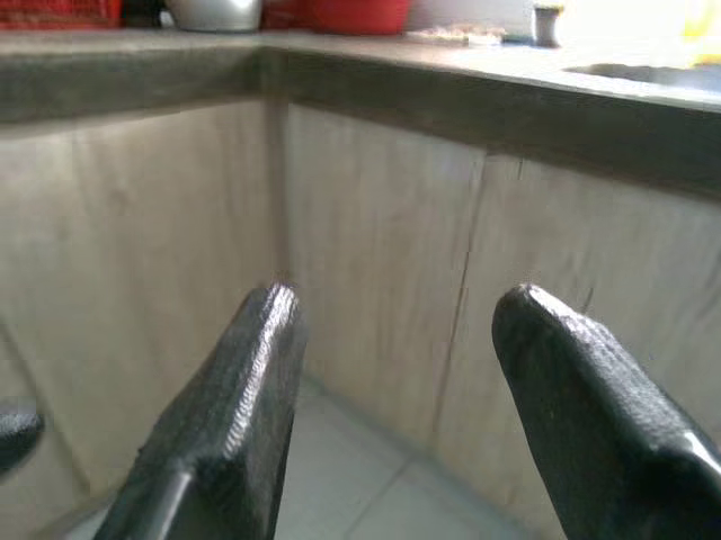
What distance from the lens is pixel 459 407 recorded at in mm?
806

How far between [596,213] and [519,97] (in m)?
0.156

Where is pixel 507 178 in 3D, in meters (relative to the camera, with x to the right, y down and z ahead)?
(0.180, -0.107, 0.568)

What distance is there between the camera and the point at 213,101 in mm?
768

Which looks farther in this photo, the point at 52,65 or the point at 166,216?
the point at 166,216

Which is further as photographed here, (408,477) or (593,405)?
(408,477)

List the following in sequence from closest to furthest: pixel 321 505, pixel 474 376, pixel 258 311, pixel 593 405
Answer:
pixel 593 405 → pixel 258 311 → pixel 474 376 → pixel 321 505

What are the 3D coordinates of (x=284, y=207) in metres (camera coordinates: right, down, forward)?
(-0.154, -0.113, 0.906)

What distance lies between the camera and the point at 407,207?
69.9cm

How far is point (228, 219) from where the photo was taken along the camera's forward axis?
86.8cm

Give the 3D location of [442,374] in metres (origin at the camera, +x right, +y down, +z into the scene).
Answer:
(0.140, 0.192, 0.800)

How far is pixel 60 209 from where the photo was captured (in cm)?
63.6

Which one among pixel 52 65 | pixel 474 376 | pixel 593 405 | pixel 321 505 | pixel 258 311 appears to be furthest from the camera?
pixel 321 505

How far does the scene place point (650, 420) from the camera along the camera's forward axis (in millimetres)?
60

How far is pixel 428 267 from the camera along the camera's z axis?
71.9cm

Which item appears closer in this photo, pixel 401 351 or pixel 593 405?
pixel 593 405

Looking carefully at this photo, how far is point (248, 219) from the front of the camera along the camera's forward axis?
2.974ft

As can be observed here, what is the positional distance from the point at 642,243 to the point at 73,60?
728 millimetres

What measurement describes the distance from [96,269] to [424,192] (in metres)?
0.516

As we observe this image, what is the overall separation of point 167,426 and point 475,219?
1.959 feet

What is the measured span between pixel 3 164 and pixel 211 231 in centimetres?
33.0

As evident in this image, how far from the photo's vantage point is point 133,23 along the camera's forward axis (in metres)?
1.013

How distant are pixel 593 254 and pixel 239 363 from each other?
553 millimetres
